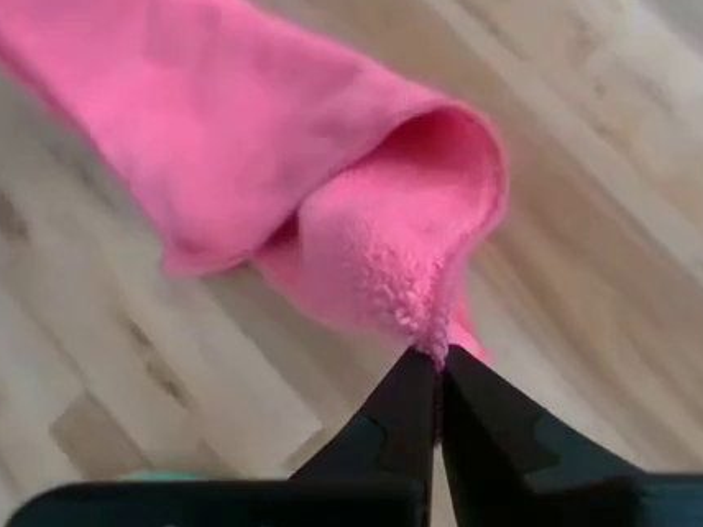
**How far is point (x=45, y=224) from where the picture was taken? A rough figure will do. Don't use digits.**
Twelve inches.

**Can you tell how far point (x=184, y=376) is from the camera? A rough figure will do. Don't use digits.**
Eleven inches.

**From this vantage point, how far off is point (x=196, y=119)? A rough figure will do. Don't use digits.**
Nine inches.

**Say the depth of point (x=30, y=389). A rough figure will do. Don't use digits.**
Twelve inches.

**Which one's nearer, point (x=299, y=174) or point (x=138, y=278)?**
Point (x=299, y=174).

**How far away from the viewer does point (x=416, y=12) sit? A rough figure will do. Don't use digits.**
Nine inches.

